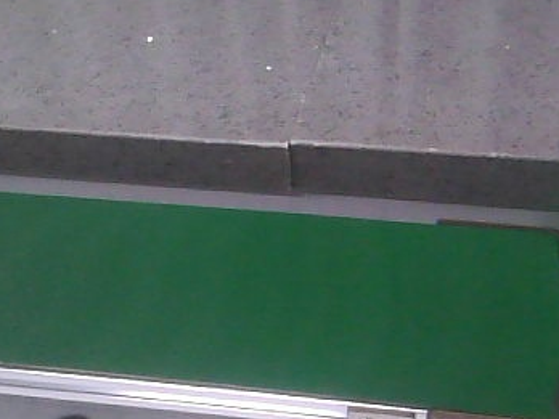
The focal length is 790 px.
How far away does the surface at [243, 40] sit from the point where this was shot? 26.3 in
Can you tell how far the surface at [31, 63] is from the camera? 25.4 in
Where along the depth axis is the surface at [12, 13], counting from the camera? 28.7 in
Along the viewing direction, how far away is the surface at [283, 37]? 26.4 in
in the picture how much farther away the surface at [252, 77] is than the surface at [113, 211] 3.8 in
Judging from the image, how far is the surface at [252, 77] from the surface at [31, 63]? 7.0 in
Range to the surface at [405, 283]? 17.7 in
